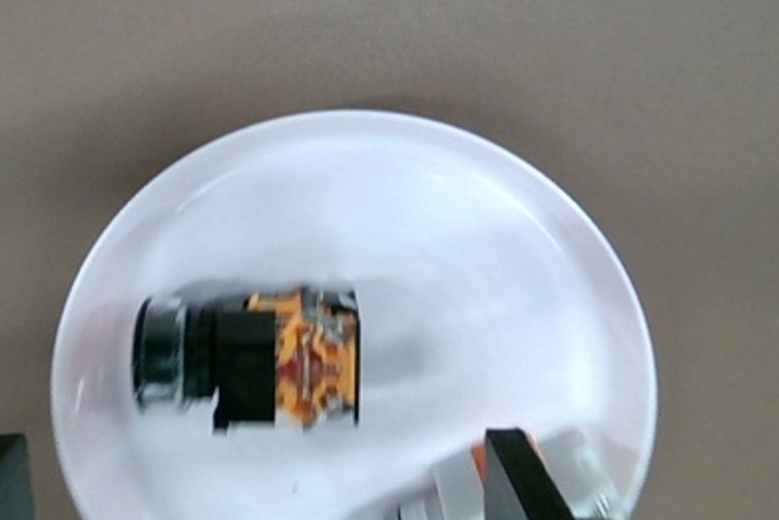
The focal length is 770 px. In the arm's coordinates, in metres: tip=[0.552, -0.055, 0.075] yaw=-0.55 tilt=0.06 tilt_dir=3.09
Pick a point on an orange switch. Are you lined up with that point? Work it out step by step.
Orange switch: pixel (254, 363)
Where the gripper would land: (280, 334)
Gap right in the picture ≈ -0.008 m
Gap up in the picture ≈ -0.008 m
Picture right, in the arm's axes = (cos(yaw), sin(yaw)) = (cos(-0.55), sin(-0.55)) = (0.853, -0.523)
Picture up, in the arm's axes = (-sin(yaw), cos(yaw)) = (0.523, 0.853)
Move = gap right * picture right + gap up * picture up = -0.008 * (0.853, -0.523) + (-0.008) * (0.523, 0.853) = (-0.011, -0.003) m
Goal = tip + move = (0.552, -0.055) + (-0.011, -0.003) = (0.541, -0.058) m
Length of the move = sqrt((-0.011)^2 + (-0.003)^2) = 0.011 m
Lined up (within 0.02 m)? 0.011 < 0.02, so yes
